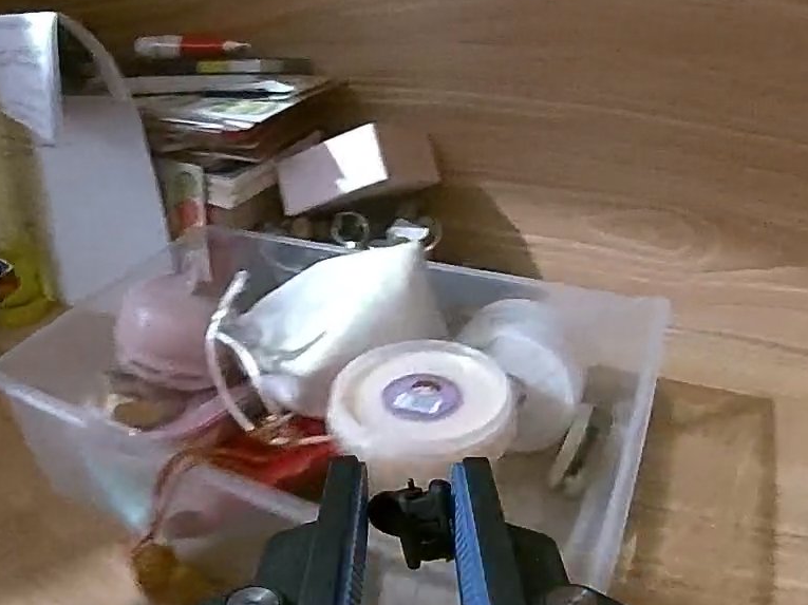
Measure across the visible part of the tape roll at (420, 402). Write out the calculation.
Physical size ≈ 6.8 cm
Edge pixels: (336, 440), (508, 376)
Apparent size = √((508 − 336)² + (440 − 376)²) = 184 px
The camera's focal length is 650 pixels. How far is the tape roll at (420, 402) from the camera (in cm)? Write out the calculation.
Depth = focal length × physical size / apparent size = 650 × 6.8 / 184 = 24.0 cm
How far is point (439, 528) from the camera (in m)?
0.116
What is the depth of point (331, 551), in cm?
8.8
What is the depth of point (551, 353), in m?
0.268
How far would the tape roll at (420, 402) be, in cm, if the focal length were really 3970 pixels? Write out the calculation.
Depth = focal length × physical size / apparent size = 3970 × 6.8 / 184 = 146.7 cm
